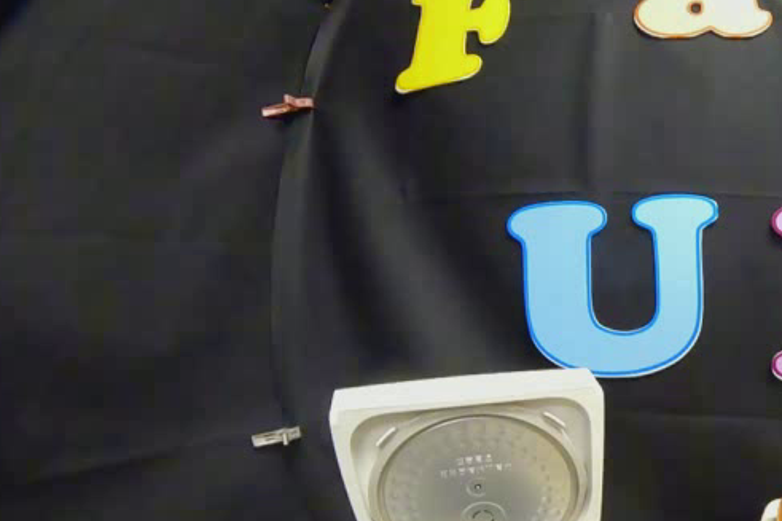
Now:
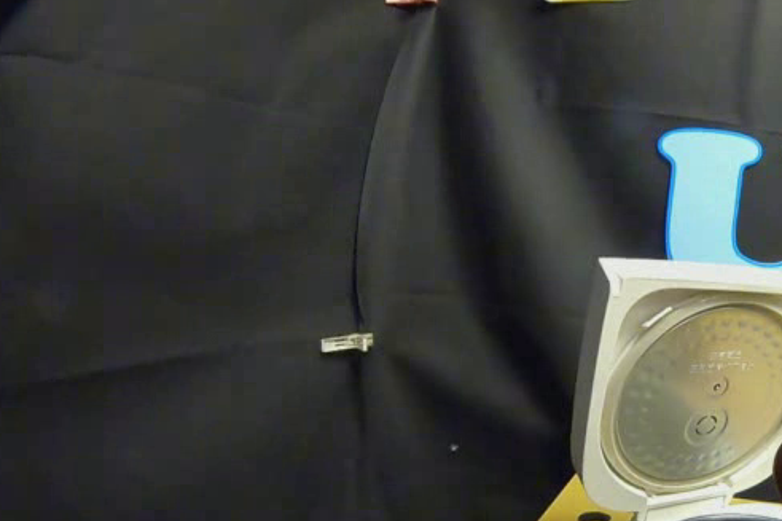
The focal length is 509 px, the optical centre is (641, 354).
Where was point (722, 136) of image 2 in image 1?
[565, 206]
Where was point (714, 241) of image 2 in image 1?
[573, 317]
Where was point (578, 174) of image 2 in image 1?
[442, 264]
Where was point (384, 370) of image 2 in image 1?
[313, 458]
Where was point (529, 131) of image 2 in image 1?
[396, 228]
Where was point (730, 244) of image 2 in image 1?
[589, 318]
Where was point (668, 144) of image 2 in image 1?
[516, 224]
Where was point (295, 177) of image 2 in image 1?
[207, 297]
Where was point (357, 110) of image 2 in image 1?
[255, 226]
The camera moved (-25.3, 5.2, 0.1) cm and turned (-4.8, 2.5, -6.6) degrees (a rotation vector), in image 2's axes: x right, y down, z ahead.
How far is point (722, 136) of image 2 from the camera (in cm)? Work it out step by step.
In image 1: (565, 206)
Lens distortion: too large to triangulate
Depth by eye: about 75.8 cm
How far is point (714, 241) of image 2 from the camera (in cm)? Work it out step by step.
In image 1: (573, 317)
Lens distortion: too large to triangulate
Depth by eye: about 80.0 cm
